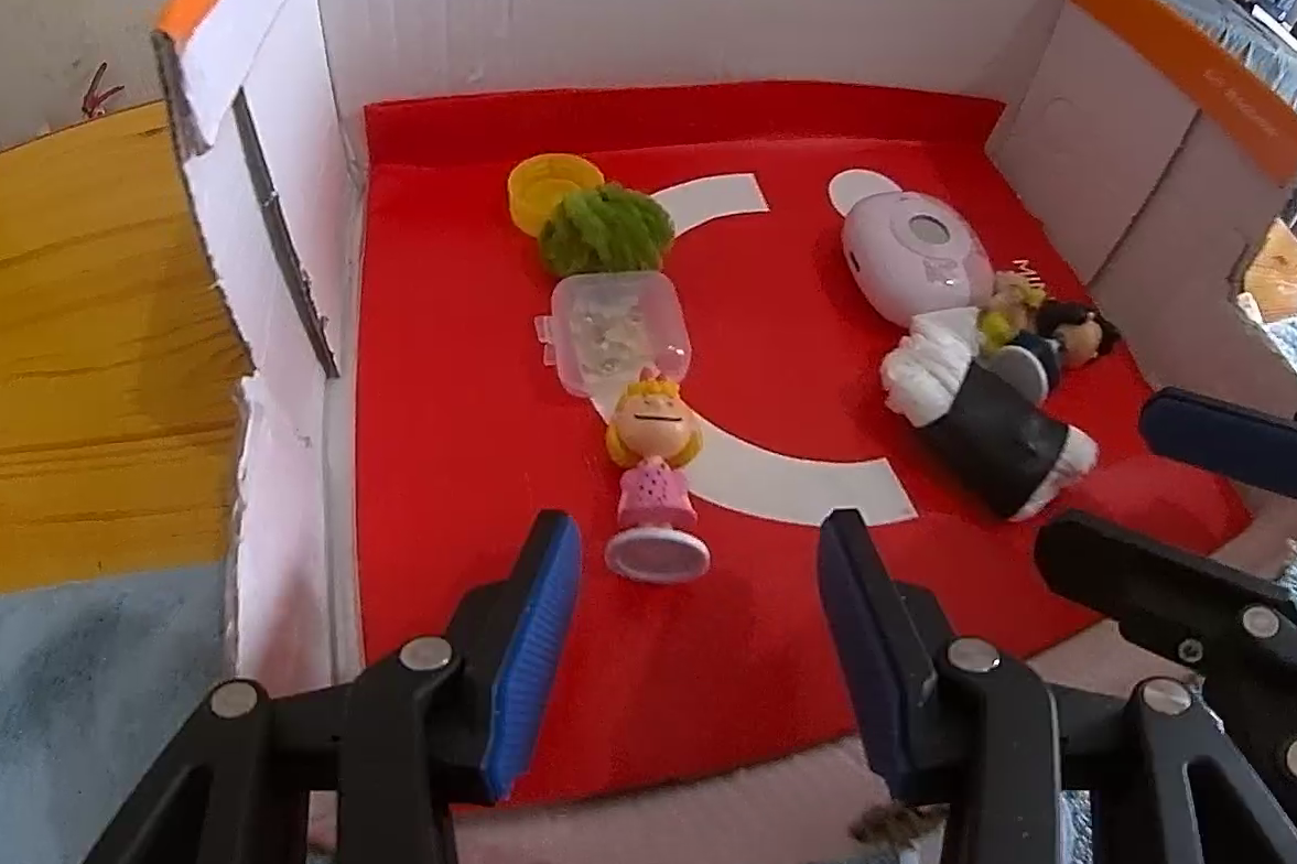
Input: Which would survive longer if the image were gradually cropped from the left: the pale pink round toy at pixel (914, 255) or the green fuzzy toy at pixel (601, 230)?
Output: the pale pink round toy
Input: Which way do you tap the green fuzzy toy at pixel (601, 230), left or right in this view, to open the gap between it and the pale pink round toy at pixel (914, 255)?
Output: left
